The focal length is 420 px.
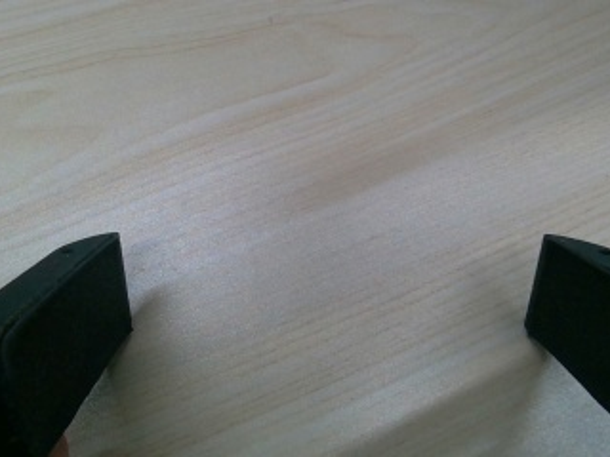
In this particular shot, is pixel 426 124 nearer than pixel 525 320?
No

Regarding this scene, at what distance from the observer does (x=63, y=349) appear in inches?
2.58

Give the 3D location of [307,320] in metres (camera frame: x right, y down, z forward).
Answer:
(0.001, 0.023, 0.102)

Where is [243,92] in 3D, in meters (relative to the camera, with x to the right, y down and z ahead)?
(-0.020, -0.044, 0.132)

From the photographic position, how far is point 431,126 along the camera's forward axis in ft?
0.42

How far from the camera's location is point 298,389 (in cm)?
9.5

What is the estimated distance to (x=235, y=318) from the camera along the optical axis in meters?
0.10

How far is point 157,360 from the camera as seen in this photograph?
0.10 m

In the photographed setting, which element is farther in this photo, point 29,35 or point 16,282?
point 29,35

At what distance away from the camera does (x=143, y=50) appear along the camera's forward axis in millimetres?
138

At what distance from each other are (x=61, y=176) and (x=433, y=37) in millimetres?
129

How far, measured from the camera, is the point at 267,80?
5.27 inches

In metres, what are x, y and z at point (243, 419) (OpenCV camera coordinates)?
(-0.014, 0.043, 0.092)

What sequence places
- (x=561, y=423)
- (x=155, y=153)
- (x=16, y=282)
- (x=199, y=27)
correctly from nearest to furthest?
(x=16, y=282) < (x=561, y=423) < (x=155, y=153) < (x=199, y=27)

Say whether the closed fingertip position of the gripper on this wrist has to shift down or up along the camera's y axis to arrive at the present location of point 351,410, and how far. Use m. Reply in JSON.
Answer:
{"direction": "down", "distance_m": 0.034}

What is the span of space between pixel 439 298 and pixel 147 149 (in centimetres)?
9.2

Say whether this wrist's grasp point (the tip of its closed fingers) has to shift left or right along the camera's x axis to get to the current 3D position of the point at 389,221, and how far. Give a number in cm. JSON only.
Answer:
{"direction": "right", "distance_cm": 1.8}

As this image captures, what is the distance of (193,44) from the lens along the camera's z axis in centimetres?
14.0

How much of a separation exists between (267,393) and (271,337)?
1.3cm

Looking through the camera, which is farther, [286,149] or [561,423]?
[286,149]

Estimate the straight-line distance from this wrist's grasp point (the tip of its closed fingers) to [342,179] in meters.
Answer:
0.02

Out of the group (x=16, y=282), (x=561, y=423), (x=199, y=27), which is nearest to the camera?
(x=16, y=282)

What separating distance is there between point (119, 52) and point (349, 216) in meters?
0.10

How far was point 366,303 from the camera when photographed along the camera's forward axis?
10.4 centimetres

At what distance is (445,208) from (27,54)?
0.14 m

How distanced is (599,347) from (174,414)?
0.280ft

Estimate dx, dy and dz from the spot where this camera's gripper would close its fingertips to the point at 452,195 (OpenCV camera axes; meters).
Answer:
(0.036, -0.017, 0.004)
